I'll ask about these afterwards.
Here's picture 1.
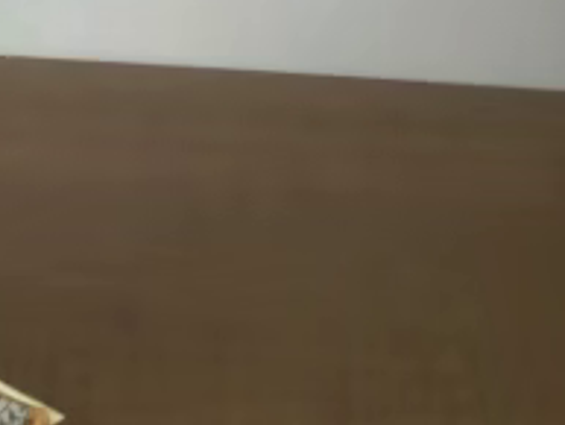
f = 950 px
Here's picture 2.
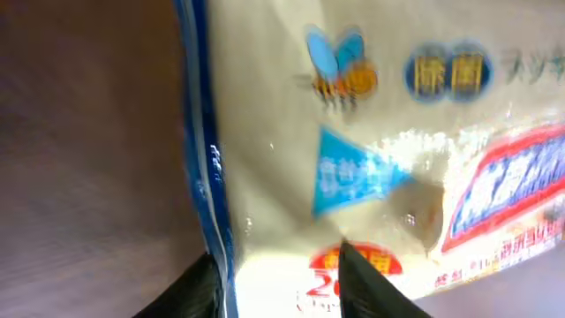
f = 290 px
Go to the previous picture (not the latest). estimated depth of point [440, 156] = 555 mm
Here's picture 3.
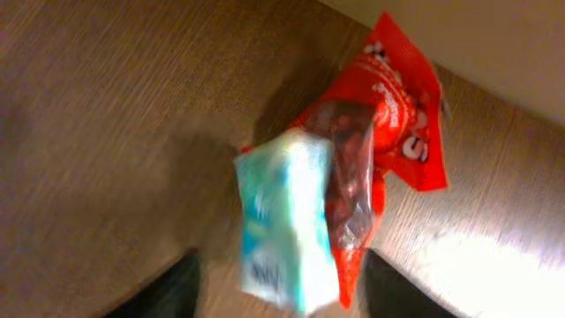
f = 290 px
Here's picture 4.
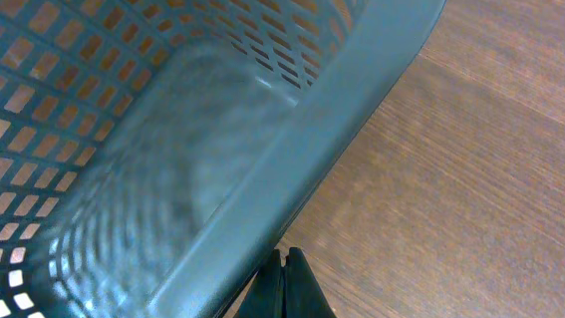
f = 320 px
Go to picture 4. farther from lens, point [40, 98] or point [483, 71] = point [483, 71]
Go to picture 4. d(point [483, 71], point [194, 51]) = 319 mm
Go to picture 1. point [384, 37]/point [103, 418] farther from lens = point [384, 37]
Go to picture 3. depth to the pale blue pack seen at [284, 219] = 136 mm
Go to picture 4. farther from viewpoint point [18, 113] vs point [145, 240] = point [145, 240]
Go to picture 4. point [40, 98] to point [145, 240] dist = 171 mm
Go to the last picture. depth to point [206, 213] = 345 mm
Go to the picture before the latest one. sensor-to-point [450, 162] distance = 219 mm
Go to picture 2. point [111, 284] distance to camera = 102 mm
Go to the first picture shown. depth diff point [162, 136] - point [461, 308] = 99 mm
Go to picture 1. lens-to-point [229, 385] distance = 361 mm
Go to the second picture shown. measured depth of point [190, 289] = 67 mm
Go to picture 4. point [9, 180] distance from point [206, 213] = 187 mm
